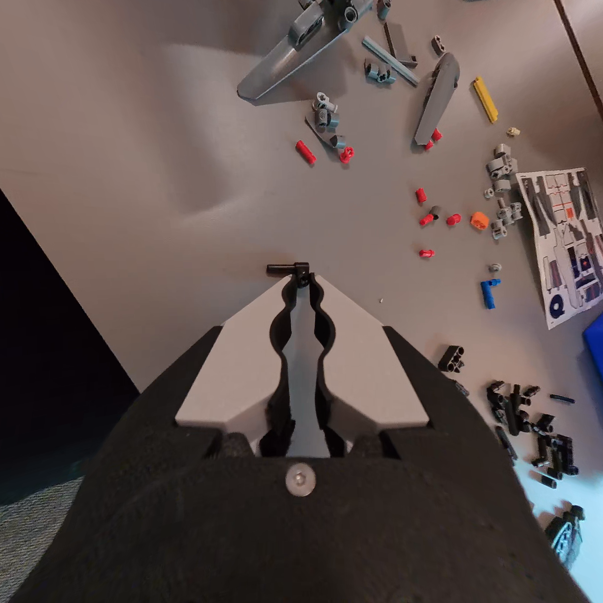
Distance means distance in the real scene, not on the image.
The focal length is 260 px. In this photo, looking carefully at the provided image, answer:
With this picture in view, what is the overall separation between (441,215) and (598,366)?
23.8cm

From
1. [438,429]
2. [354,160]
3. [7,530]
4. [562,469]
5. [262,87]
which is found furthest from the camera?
[7,530]

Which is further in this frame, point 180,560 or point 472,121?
point 472,121

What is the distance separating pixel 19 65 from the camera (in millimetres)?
120

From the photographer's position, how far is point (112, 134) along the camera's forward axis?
13.0 cm

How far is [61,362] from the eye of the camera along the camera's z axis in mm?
186

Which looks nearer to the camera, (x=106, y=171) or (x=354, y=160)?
(x=106, y=171)

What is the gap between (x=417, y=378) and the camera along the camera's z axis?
0.075 metres

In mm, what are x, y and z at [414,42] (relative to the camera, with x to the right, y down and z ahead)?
(96, -221, 217)

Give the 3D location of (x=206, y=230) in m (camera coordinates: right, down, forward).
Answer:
(-0.052, -0.039, 0.142)

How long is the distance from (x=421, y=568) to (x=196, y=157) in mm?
178

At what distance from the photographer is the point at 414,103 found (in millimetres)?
210

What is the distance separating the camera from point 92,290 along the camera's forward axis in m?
0.121

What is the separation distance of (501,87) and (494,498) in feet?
1.198

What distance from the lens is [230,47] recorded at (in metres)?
0.158

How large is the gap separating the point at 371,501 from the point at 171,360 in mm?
114

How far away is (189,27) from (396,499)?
0.236 m

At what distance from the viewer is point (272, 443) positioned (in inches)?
5.62

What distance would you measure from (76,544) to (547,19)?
56.5 cm

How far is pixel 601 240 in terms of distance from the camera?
0.966 ft

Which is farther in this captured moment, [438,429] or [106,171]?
[106,171]

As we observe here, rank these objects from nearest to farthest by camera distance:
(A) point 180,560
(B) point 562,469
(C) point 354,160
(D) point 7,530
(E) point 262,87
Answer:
(A) point 180,560 → (E) point 262,87 → (C) point 354,160 → (B) point 562,469 → (D) point 7,530

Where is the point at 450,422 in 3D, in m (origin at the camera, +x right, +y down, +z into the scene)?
(0.037, 0.030, 0.063)
